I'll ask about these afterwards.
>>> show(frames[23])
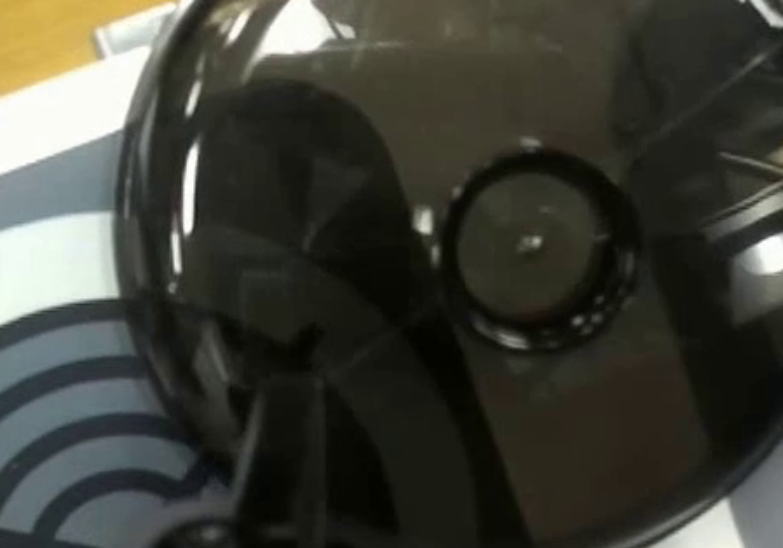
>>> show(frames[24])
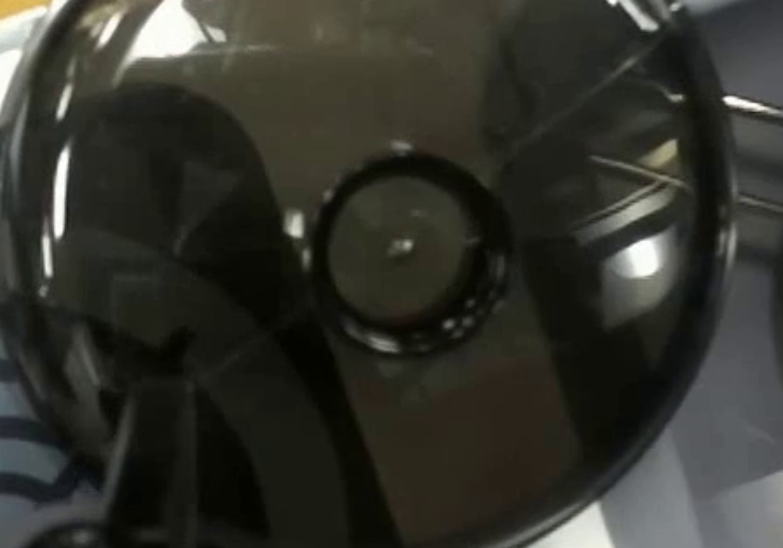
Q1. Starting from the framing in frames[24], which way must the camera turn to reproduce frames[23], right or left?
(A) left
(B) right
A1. (A)

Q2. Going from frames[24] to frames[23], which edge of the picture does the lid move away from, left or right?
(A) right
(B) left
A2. (B)

